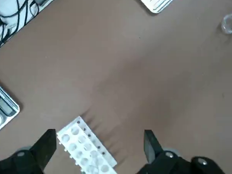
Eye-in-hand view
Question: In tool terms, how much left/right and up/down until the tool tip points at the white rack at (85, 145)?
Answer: left 6.4 cm / down 16.8 cm

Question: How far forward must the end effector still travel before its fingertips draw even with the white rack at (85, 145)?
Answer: approximately 26.7 cm

